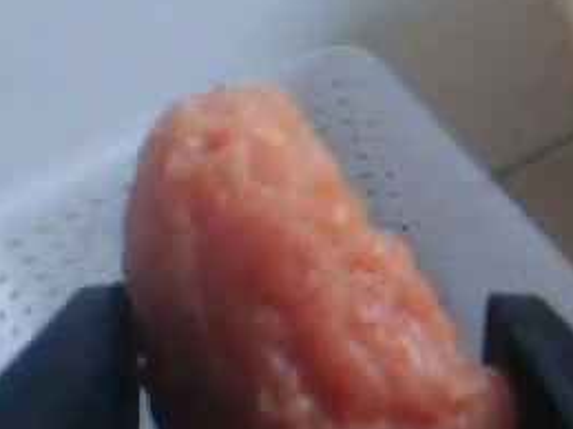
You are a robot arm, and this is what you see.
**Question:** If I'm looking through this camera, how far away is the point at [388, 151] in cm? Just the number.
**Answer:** 34.7

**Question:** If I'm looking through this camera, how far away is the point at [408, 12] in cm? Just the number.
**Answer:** 34.7

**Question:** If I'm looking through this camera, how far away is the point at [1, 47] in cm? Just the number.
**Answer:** 30.4

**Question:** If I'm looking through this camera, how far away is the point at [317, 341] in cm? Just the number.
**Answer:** 9.5

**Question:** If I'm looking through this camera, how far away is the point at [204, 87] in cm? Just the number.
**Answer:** 33.6

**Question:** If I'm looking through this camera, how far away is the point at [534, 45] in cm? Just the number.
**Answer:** 37.4

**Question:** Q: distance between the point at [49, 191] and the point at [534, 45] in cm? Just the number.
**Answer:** 17.1

